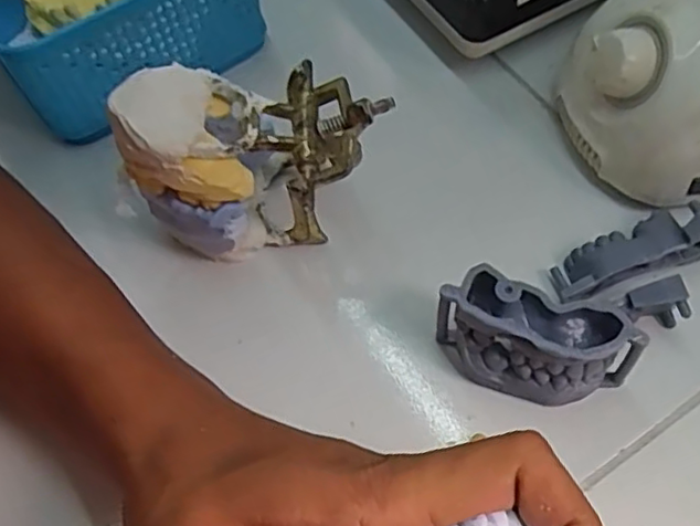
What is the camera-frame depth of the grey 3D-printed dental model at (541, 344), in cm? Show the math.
Edge pixels: (438, 293), (639, 359)
Physical size parallel to the image plane ≈ 8.6 cm
Size in pixels = sqrt((639 - 438)^2 + (359 - 293)^2) = 212 px
Focal length ≈ 700 px
Distance = focal length * physical size / size in pixels = 700 * 8.6 / 212 = 28.4 cm
